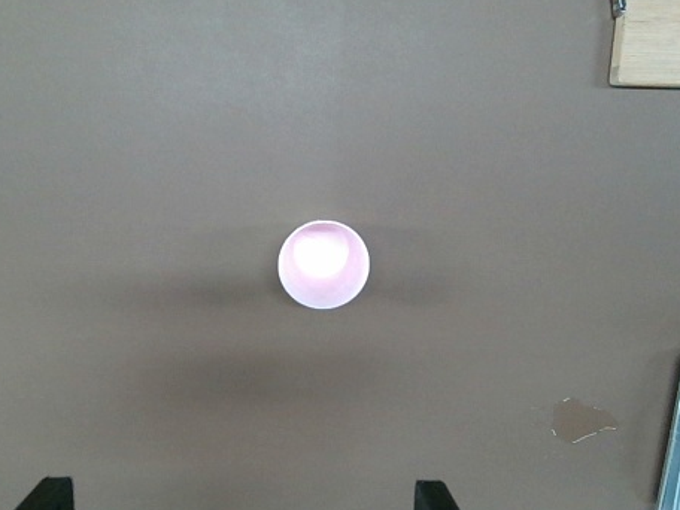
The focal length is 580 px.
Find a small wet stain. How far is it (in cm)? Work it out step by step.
Position in the image: (579, 421)
Edge pixels: (553, 413), (602, 432)
Apparent size = sqrt((602 - 553)^2 + (432 - 413)^2) = 53 px
True size ≈ 5.8 cm
Distance from the camera = focal length * true size / apparent size = 580 * 5.8 / 53 = 63.5 cm
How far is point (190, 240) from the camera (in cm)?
56.4
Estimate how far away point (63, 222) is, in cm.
55.9
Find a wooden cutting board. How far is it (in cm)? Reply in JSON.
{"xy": [664, 43], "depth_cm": 52.6}
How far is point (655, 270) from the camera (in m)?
0.574
